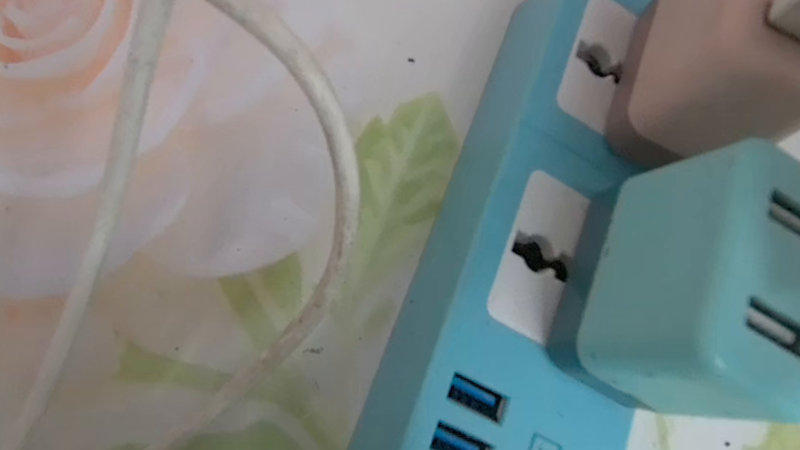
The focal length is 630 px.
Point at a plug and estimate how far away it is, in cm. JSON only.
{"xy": [699, 320], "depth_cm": 9.7}
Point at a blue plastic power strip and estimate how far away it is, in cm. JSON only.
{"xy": [475, 429], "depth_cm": 12.4}
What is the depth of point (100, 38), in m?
0.147
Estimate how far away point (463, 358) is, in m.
0.127
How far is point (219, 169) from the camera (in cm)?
15.0
